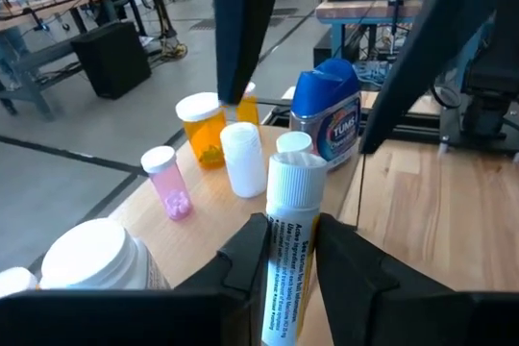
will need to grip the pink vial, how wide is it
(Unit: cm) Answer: approx. 2.2 cm
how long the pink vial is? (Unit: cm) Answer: approx. 6.5 cm
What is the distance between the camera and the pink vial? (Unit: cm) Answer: approx. 24.1 cm
